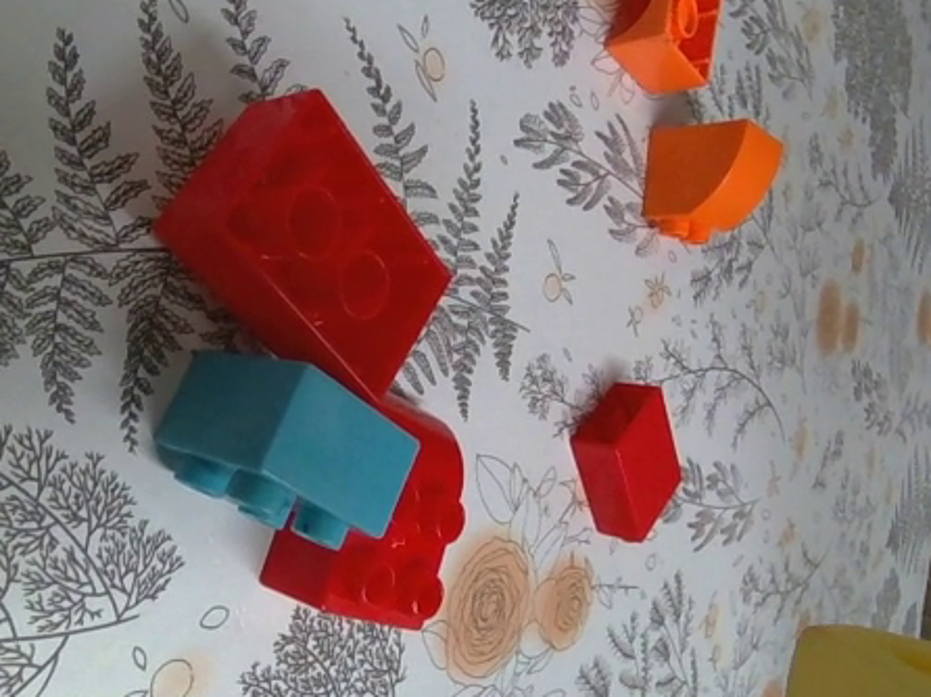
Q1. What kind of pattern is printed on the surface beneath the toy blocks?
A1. Ferns, leaves and flowers

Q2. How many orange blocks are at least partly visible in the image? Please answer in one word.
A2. Two

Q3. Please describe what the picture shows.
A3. Red, orange and teal toy building blocks lie on a white surface printed with plants, with part of a yellow object visible at the lower right.

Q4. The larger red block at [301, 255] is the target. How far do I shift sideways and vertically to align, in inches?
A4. The move is 0.5 inches to the left and 1.2 inches up.

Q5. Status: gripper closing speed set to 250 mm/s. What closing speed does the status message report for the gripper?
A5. 250 mm/s

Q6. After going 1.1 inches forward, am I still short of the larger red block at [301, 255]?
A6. yep

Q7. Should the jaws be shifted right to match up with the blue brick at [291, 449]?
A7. nope

